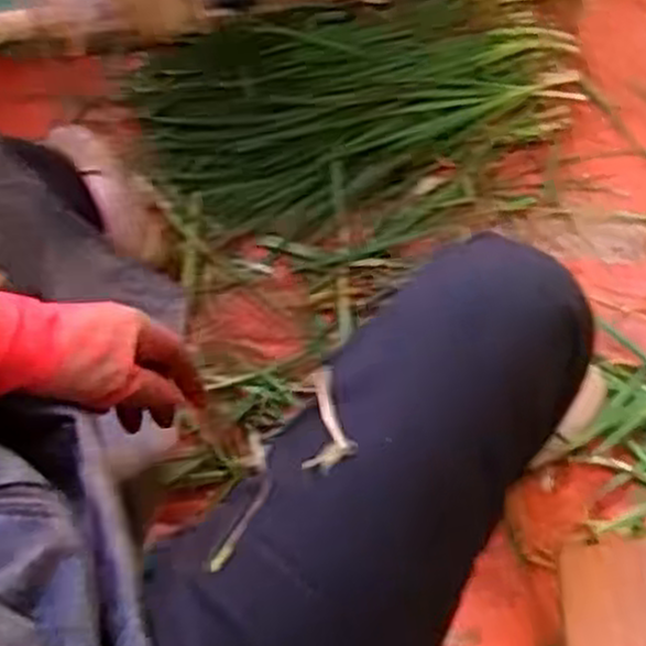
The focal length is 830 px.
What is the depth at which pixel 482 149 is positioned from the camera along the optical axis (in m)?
0.910

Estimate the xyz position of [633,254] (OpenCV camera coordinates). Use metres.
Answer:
(0.337, -0.074, 0.858)

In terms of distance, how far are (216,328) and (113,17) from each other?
398 mm

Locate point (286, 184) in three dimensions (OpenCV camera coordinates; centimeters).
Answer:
(-3.7, -15.7, 92.1)

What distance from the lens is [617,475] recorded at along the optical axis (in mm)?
801

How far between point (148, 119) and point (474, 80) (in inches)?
14.68

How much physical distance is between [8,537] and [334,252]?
512 mm

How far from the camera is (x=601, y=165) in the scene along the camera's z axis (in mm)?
887

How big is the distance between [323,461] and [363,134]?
1.781 feet

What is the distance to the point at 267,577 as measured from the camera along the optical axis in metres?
0.443

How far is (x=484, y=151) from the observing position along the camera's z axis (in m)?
0.911

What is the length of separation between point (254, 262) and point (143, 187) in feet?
0.512

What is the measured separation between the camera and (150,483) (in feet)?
2.046

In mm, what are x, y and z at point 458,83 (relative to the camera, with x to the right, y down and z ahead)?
(150, -269, 885)

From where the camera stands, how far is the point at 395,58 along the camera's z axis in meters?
0.893

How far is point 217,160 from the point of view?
937 millimetres

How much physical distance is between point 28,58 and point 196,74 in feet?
0.623

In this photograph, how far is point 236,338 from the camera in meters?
0.903
